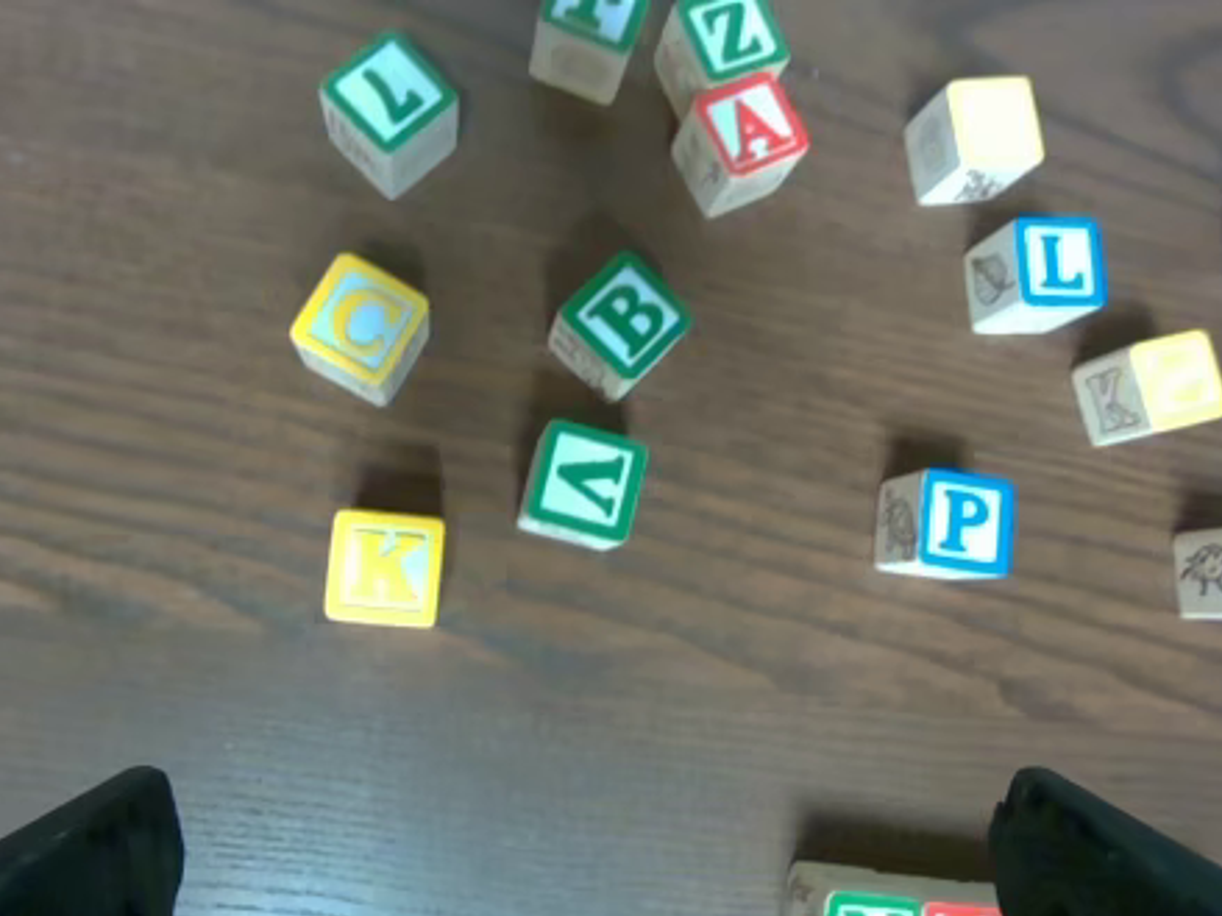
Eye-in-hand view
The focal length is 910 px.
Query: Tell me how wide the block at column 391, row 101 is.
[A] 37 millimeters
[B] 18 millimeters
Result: A
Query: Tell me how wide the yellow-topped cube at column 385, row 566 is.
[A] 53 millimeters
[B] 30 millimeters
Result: B
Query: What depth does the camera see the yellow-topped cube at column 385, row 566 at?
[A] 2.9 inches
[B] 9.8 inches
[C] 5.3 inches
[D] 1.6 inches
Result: B
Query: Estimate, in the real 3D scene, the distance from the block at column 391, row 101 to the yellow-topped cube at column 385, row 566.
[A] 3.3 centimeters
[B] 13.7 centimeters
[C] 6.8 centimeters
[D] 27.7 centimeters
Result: B
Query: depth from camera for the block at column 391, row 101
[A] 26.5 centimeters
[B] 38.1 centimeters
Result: A
